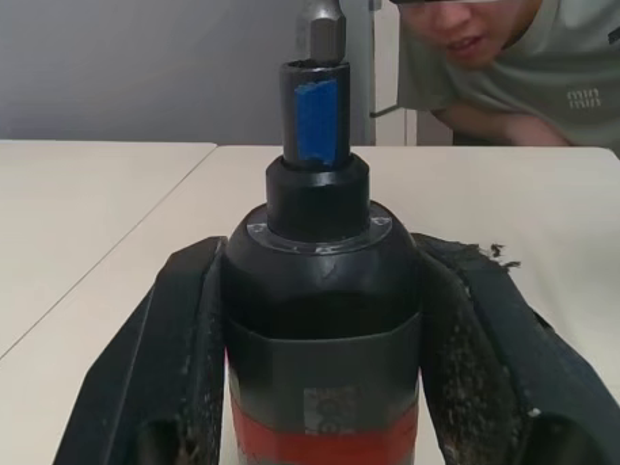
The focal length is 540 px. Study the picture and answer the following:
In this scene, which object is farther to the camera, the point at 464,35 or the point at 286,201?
the point at 464,35

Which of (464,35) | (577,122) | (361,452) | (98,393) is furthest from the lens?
(577,122)

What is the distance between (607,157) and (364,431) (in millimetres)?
527

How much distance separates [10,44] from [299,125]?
2.565 ft

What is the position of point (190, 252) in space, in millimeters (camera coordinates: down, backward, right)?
(3, -89, -20)

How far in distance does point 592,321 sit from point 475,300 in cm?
25.2

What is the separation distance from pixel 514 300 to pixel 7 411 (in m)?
0.258

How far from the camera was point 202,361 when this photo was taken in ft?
0.219

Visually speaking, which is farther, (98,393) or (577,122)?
(577,122)

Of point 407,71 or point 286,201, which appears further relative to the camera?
point 407,71

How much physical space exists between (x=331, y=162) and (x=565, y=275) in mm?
292

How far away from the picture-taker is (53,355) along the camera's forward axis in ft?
0.939

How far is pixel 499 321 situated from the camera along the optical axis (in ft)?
0.226

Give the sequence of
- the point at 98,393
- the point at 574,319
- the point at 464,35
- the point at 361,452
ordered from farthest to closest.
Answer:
the point at 464,35
the point at 574,319
the point at 361,452
the point at 98,393

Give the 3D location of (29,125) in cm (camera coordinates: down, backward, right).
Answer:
(-15.7, -75.6, -41.2)

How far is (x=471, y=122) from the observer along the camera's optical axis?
924 mm

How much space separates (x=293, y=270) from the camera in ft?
0.260

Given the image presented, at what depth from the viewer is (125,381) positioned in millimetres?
64

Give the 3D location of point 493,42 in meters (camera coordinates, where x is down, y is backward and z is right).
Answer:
(-0.266, -0.753, 0.257)

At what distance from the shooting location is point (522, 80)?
2.841 ft

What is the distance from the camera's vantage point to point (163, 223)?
1.401ft

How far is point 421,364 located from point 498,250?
0.285 m

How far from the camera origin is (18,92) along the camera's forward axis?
2.403 ft
